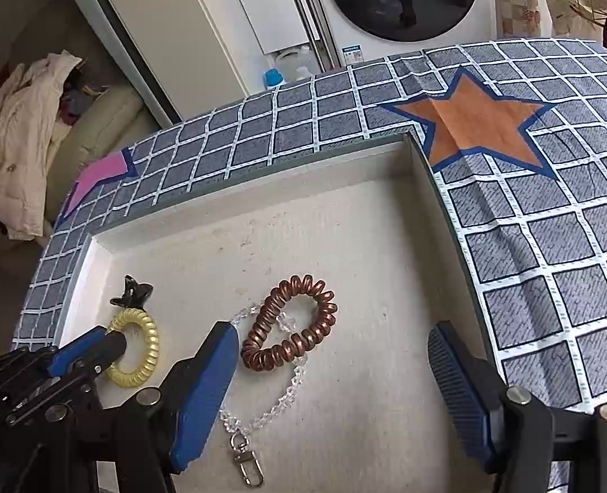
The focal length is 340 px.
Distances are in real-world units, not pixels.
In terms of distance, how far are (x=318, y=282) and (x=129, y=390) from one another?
156 mm

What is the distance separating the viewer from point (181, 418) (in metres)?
0.071

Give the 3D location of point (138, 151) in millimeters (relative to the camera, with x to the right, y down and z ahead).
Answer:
(-221, -124, 409)

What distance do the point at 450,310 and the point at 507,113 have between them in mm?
187

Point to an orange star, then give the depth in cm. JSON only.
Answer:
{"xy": [475, 122], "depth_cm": 24.0}

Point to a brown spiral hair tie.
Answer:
(291, 323)

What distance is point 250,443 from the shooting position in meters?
0.161

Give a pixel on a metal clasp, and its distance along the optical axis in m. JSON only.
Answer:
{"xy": [246, 460], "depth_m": 0.157}

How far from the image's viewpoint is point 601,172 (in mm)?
172

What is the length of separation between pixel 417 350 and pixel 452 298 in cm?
3.2

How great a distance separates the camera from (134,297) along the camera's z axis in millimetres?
237

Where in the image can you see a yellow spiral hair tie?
[140,351]

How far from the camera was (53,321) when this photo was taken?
29.0cm

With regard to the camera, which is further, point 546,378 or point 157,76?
point 157,76

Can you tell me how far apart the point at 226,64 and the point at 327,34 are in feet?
1.256

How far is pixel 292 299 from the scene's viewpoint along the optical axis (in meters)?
0.203

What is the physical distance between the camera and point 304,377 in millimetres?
174

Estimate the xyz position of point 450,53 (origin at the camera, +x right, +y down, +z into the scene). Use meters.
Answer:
(0.154, -0.207, 0.303)

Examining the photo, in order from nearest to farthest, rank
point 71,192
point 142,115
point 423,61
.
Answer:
point 423,61
point 71,192
point 142,115

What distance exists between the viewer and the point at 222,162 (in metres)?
0.321

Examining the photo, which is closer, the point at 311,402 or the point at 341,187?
the point at 311,402

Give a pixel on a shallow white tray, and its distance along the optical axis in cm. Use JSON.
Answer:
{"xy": [285, 189], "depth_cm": 24.3}
